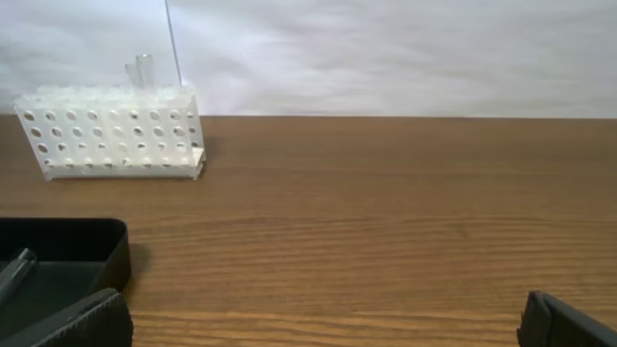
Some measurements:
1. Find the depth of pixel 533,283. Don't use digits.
three hundred twenty-seven millimetres
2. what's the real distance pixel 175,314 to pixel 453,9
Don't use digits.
five hundred four millimetres
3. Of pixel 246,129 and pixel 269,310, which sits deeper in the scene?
pixel 246,129
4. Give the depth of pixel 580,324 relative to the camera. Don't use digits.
seventy-five millimetres
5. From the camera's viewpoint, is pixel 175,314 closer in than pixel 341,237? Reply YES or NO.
YES
